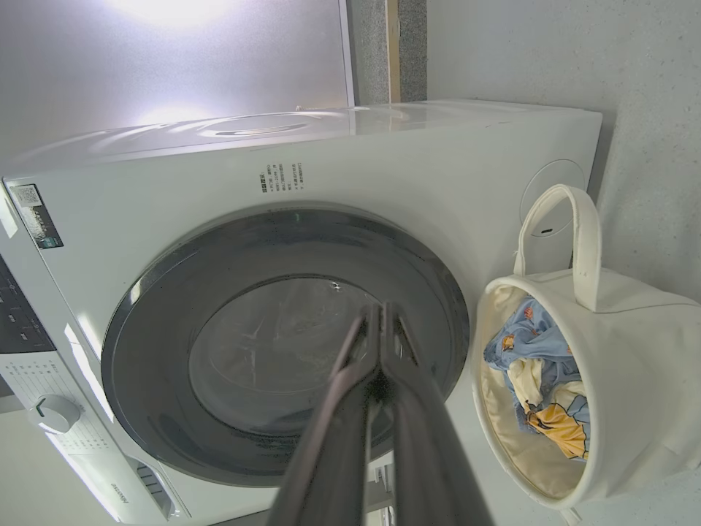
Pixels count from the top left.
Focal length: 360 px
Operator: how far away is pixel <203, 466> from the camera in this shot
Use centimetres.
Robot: Pixel <203, 466> sits about 54.7 cm away.
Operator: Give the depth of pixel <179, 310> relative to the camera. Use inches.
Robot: It's 17.7 in away.
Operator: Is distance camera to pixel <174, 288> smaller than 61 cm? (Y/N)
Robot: Y
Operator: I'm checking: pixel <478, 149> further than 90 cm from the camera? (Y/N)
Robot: N
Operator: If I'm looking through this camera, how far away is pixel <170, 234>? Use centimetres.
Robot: It's about 42.4 cm away.
